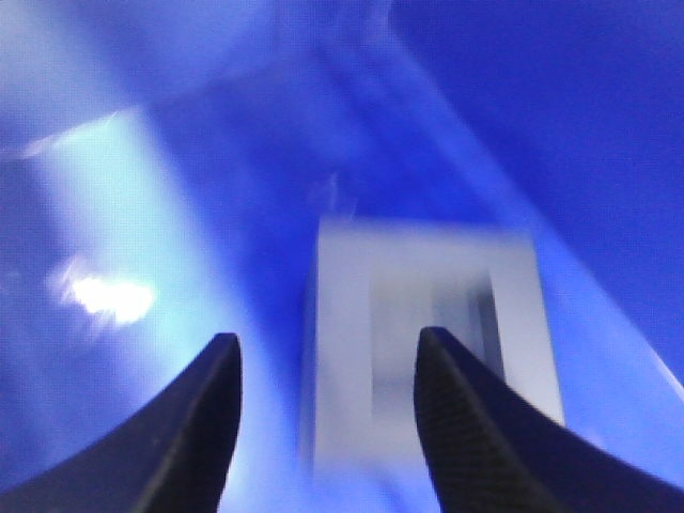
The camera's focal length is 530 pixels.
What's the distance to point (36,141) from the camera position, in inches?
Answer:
Measured from the camera, point (36,141) is 12.0 in away.
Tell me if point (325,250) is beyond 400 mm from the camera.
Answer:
no
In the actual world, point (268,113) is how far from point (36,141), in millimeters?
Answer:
The distance of point (268,113) from point (36,141) is about 136 mm.
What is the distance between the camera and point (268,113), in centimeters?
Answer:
From where the picture was taken, point (268,113) is about 34.0 cm away.
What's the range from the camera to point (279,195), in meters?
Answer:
Relative to the camera, point (279,195) sits at a depth of 0.315 m.
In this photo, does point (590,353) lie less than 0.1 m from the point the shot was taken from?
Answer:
no
